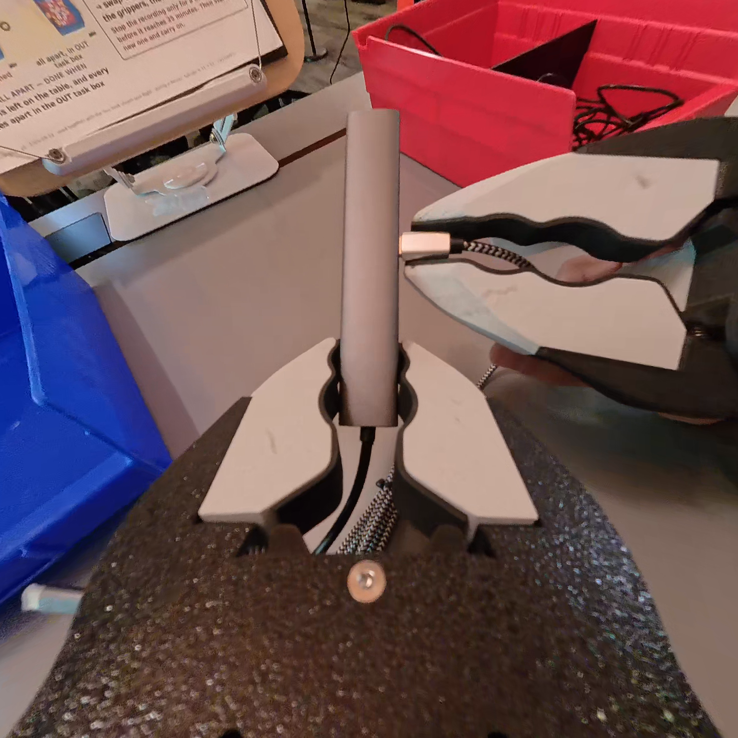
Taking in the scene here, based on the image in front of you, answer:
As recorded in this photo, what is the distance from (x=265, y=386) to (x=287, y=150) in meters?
0.467

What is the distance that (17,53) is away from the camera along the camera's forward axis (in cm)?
23.8

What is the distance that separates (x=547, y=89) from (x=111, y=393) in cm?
34.1

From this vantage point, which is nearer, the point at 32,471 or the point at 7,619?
the point at 7,619

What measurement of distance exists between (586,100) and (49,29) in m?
0.505

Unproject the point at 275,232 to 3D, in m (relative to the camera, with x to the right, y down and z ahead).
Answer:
(-0.103, -0.150, 0.341)

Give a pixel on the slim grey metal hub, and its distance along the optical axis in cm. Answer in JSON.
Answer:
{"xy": [370, 255], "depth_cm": 11.4}

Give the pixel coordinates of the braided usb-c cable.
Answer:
[424,245]

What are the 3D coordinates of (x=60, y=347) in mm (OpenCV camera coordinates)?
(-173, -12, 173)

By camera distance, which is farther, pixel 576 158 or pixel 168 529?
pixel 576 158

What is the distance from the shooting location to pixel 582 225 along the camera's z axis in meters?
0.104

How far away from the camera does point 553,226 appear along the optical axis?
104 millimetres

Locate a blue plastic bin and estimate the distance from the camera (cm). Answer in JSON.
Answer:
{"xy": [60, 379], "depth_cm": 15.2}

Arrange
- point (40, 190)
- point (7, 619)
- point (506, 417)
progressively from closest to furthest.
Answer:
point (506, 417) → point (7, 619) → point (40, 190)

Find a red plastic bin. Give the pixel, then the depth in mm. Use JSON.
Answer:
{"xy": [498, 100], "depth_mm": 233}

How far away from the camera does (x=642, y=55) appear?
298mm

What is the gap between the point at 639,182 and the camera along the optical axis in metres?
0.099

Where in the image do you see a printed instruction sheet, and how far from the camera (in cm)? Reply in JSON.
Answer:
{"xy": [120, 52], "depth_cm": 26.3}

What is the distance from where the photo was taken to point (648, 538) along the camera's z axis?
0.516 feet

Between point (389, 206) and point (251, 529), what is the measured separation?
112 millimetres

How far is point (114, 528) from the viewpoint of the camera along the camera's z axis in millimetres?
199

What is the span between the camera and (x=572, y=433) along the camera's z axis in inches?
7.43
